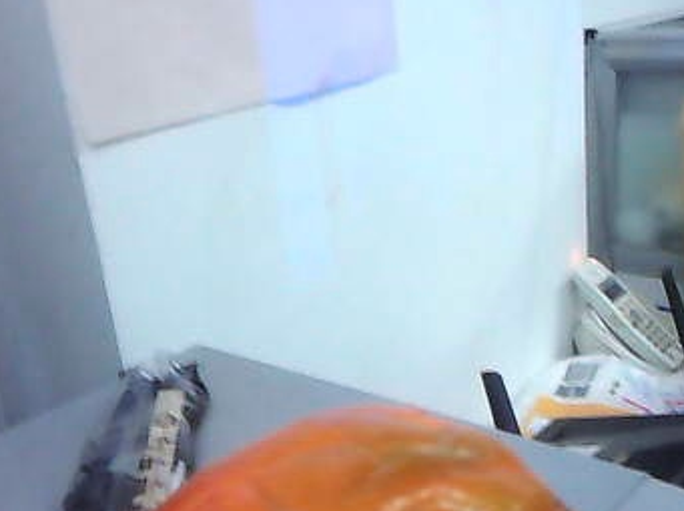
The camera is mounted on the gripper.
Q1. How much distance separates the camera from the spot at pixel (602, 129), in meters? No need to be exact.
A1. around 1.15 m

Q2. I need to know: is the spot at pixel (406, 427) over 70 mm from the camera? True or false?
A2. true

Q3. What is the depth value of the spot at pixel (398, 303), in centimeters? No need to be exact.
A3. around 81 cm

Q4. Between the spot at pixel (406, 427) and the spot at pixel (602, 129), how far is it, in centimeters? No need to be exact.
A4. around 109 cm

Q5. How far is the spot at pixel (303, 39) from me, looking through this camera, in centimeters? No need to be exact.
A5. around 68 cm

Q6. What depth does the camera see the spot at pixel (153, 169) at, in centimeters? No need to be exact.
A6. around 61 cm

